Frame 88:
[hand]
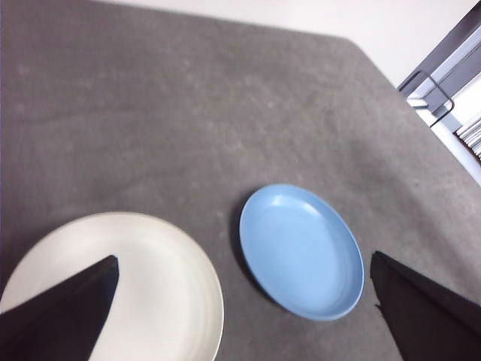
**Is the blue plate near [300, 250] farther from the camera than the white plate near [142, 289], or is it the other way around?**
The blue plate.

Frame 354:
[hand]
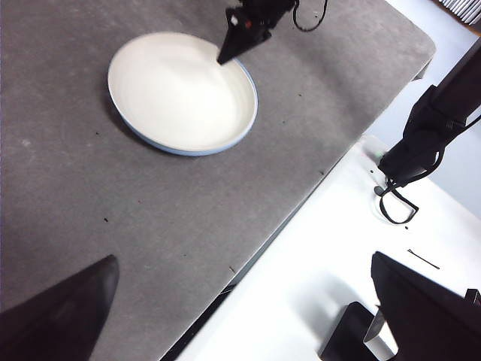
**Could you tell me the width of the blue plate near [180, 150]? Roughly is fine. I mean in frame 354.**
22 centimeters.

